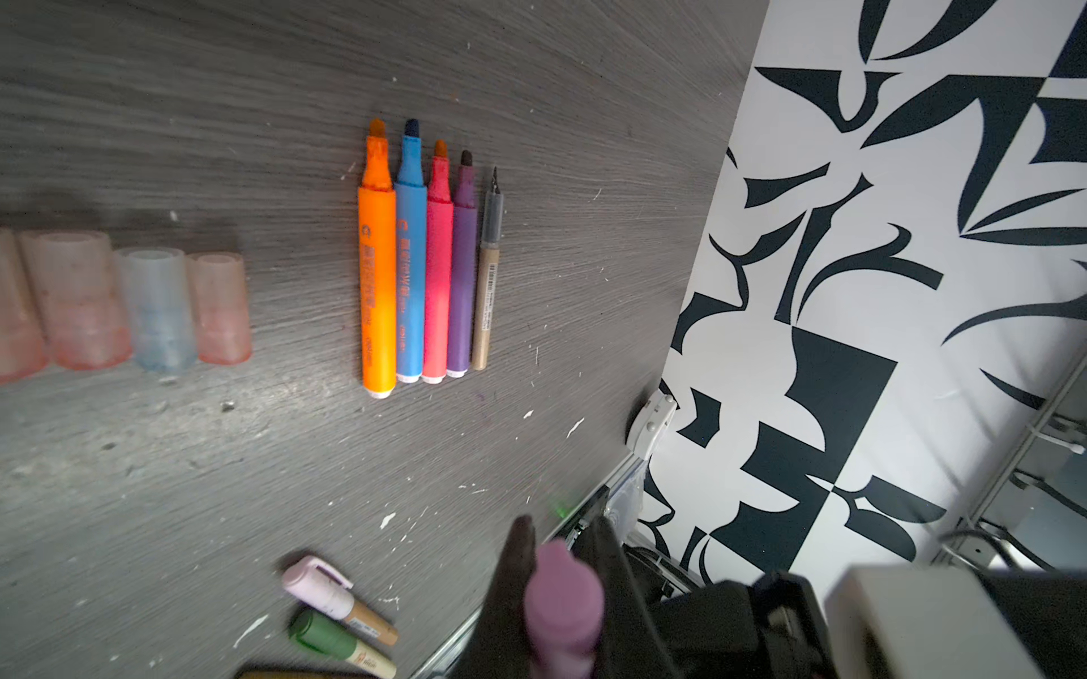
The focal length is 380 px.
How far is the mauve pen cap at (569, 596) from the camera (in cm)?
6.7
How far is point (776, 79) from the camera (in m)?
0.556
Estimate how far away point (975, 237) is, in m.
0.467
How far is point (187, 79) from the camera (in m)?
0.117
